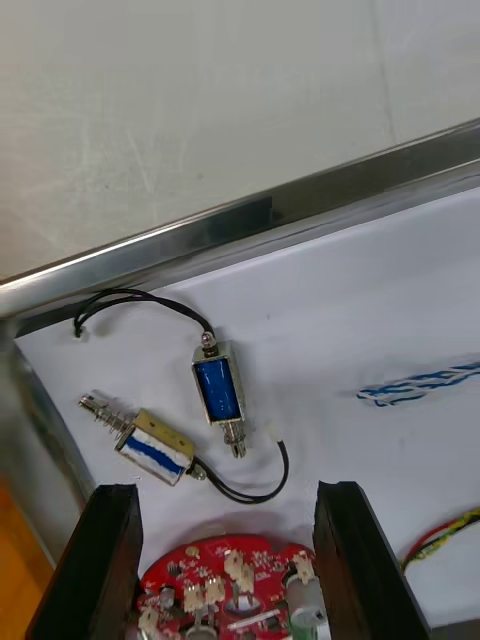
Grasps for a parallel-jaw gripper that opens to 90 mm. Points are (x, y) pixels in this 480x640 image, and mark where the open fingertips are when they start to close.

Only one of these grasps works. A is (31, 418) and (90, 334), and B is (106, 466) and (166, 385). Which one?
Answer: B

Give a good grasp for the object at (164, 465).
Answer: [[113, 459], [160, 395]]

